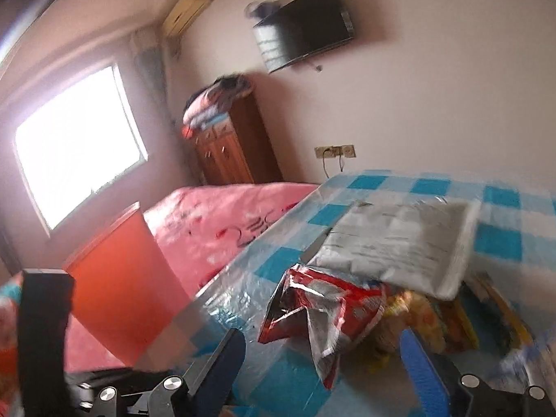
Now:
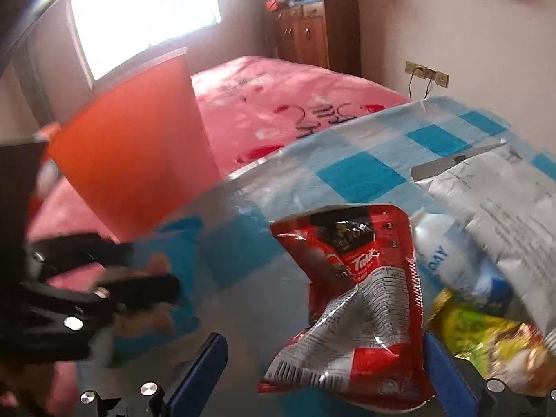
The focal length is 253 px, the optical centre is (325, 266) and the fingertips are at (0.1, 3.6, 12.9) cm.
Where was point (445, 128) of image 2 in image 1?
[337, 203]
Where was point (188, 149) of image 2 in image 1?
[164, 284]
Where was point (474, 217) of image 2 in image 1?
[352, 262]
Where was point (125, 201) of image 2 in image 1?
[126, 329]
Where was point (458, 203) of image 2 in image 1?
[338, 261]
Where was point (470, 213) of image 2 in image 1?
[348, 262]
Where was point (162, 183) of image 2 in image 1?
[151, 313]
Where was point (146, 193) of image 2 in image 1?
[141, 321]
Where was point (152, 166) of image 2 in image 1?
[141, 300]
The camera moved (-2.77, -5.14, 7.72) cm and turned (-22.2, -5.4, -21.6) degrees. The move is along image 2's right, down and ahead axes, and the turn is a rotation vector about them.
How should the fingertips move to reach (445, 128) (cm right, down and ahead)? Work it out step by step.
In image 1: (337, 203)
Lens distortion: too large to triangulate
Estimated depth ~ 23.6 cm
Right of the camera ~ 13.8 cm
Down from the camera ~ -16.0 cm
From the fingertips = (right, down, depth) - fingertips = (13.8, -16.0, 23.6) - (0.1, 3.6, 12.9) = (13.7, -19.6, 10.7) cm
Between the fingers? no
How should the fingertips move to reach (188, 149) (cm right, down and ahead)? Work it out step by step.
In image 1: (164, 284)
Lens distortion: too large to triangulate
Estimated depth ~ 23.3 cm
Right of the camera ~ -15.5 cm
Down from the camera ~ -13.3 cm
From the fingertips = (right, down, depth) - fingertips = (-15.5, -13.3, 23.3) - (0.1, 3.6, 12.9) = (-15.6, -16.9, 10.4) cm
Between the fingers? no
